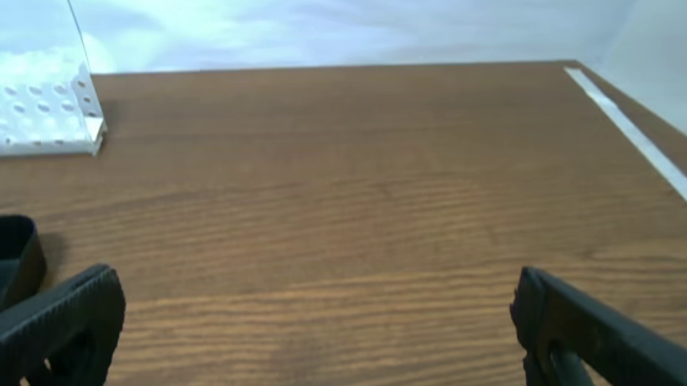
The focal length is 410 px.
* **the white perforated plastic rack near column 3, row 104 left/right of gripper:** left
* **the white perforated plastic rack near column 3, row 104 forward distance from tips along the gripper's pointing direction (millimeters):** 264
